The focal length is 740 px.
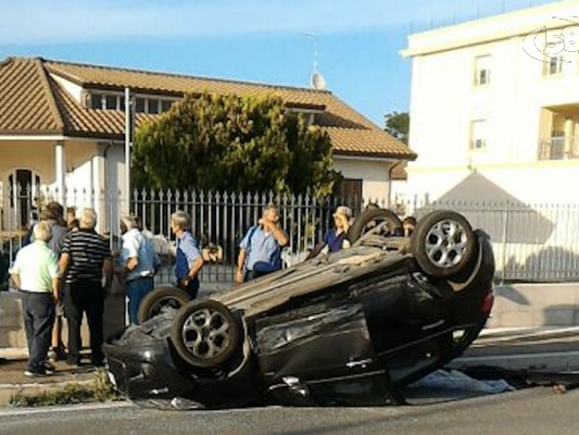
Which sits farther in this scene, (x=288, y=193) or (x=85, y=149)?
(x=85, y=149)

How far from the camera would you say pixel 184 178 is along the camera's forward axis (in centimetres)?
1630

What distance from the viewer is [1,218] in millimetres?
8787

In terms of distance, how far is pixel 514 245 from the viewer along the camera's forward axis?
12844 millimetres

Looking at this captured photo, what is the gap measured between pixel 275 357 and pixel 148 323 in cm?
124

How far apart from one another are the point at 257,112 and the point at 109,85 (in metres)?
9.79

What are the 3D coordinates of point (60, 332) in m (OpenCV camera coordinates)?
(-2.45, 1.22, 7.80)

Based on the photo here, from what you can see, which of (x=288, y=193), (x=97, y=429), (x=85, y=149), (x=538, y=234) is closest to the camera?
(x=97, y=429)

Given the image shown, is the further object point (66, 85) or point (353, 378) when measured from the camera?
point (66, 85)

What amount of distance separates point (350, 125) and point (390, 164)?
9.51 feet

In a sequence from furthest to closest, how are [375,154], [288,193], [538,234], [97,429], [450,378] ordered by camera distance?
[375,154]
[288,193]
[538,234]
[450,378]
[97,429]

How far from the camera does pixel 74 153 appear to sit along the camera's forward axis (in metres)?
23.7

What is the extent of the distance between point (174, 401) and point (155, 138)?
1131 centimetres

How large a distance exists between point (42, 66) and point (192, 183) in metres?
13.7

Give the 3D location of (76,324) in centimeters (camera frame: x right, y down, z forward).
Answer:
(-217, 109, 745)

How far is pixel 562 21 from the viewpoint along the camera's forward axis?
28.5m

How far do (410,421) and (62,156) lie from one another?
18.7 m

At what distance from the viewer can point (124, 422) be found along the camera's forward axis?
5.75 meters

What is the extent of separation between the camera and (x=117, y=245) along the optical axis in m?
8.85

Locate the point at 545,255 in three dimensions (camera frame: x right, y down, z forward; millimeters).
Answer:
(4218, 617, 12203)

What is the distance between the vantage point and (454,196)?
32.7 metres

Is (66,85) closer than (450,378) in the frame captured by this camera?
No

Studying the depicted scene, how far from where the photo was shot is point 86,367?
7.41m
